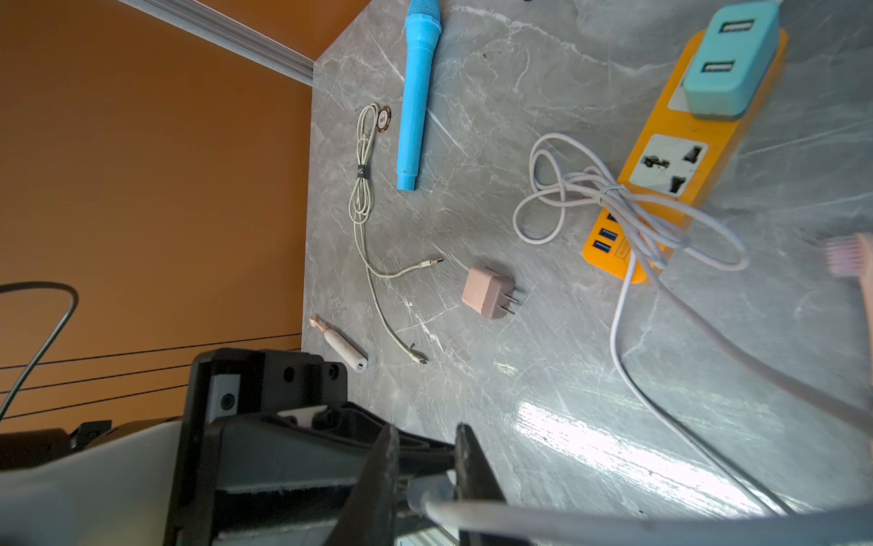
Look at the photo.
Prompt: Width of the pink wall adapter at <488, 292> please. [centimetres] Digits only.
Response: 5.1

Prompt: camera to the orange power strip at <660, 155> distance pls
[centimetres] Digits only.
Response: 21.3

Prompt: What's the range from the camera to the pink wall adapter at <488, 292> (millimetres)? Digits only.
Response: 316

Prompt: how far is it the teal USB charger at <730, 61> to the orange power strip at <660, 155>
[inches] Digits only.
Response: 2.5

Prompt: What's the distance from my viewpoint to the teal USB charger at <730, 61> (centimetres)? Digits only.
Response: 15.6

